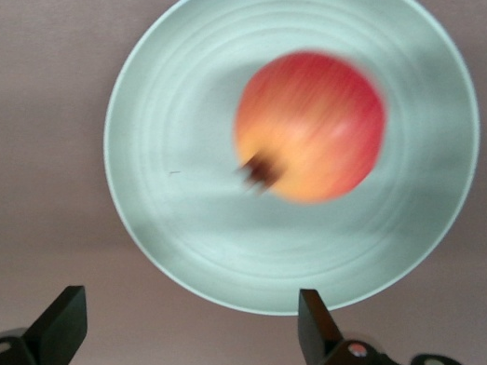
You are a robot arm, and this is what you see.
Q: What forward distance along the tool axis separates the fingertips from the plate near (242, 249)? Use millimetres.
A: 98
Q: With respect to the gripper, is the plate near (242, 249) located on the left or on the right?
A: right
